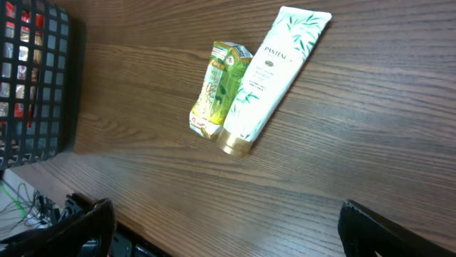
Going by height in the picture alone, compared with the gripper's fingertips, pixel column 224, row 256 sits lower.
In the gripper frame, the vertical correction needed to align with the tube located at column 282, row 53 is 3 cm up.
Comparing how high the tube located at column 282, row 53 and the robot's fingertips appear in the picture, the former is higher.
